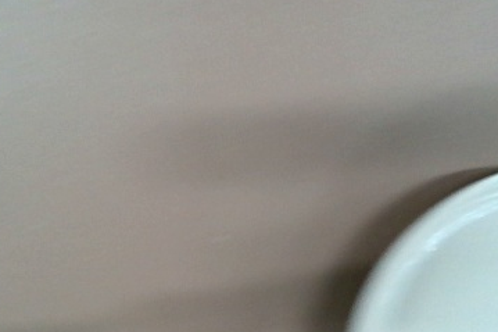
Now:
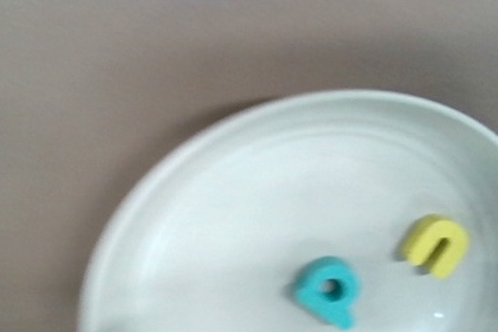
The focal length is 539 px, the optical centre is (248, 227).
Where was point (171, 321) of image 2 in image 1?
out of view
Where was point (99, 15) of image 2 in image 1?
[363, 111]
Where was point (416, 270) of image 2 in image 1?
out of view
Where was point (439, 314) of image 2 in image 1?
out of view
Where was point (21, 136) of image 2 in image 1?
[297, 202]
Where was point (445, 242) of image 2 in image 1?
out of view
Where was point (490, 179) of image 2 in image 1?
out of view
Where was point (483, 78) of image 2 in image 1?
out of view
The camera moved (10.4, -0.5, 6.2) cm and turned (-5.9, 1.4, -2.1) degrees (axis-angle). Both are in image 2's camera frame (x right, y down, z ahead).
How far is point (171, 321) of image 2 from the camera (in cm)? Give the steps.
Match in image 1: out of view, so can't triangulate
Depth by eye ≈ 23.4 cm
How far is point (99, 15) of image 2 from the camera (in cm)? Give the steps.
Match in image 1: (363, 111)
Lens distortion: small
Corrected for the turn = (363, 111) rotated by (5.9, -1.4, 2.1) degrees = (358, 56)
Disparity in x = 358 − 99 = 259 px
Pixels from centre = 358 − 248 = 110 px
Depth = (focal length × move right − pixels from centre × move ahead) / disparity = (539 × 10.4 − 110 × 6.2) / 259 = (5605.6 − 682) / 259 = 4923.6 / 259 = 19.0 cm
